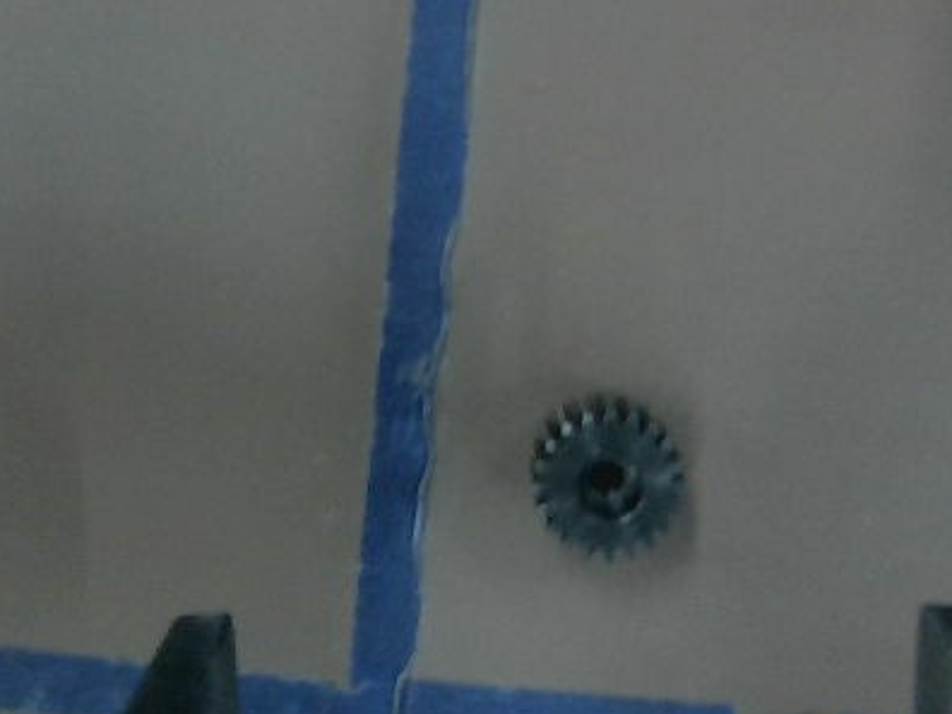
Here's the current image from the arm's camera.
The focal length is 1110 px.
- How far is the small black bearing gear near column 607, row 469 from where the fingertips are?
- 2.4 centimeters
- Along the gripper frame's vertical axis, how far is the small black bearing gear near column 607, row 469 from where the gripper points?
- up 2.2 centimeters
